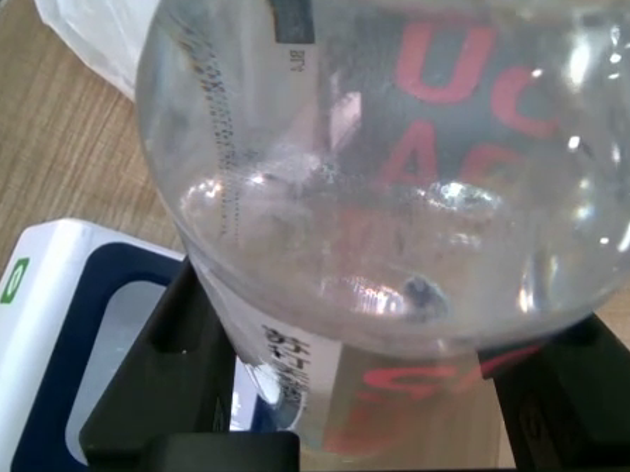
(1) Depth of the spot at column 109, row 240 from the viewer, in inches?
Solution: Somewhere near 7.1 in.
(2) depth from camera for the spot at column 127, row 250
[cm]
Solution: Close to 18.4 cm.
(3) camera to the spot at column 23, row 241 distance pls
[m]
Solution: 0.200 m from the camera.
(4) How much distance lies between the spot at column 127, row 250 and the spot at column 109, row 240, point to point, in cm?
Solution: Roughly 0.8 cm.
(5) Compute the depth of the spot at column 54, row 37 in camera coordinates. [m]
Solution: It's about 0.227 m away.
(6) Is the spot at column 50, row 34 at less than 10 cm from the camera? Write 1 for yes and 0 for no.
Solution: 0
